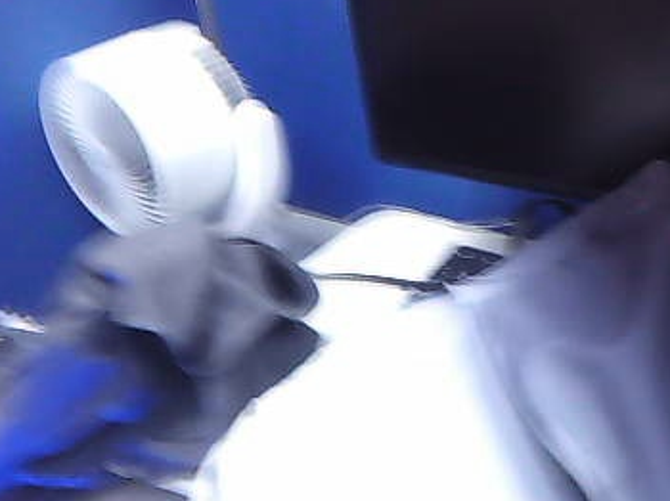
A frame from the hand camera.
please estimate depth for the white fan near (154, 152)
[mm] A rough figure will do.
878 millimetres.
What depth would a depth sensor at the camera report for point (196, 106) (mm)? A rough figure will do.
907 millimetres.
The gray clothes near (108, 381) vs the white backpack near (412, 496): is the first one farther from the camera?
Yes.
